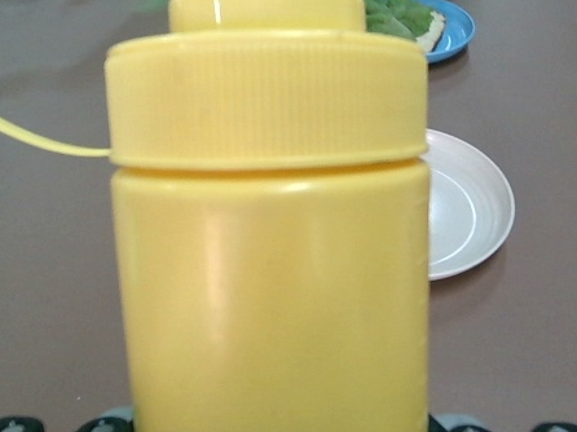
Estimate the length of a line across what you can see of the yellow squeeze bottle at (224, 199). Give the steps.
Actual size: about 5.2 cm
Opposite edges: (114, 202), (427, 195)
Size in pixels = sqrt((427 - 114)^2 + (202 - 195)^2) = 313 px
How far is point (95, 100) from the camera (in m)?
0.602
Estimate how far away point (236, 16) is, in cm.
7.9
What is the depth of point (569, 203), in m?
0.473
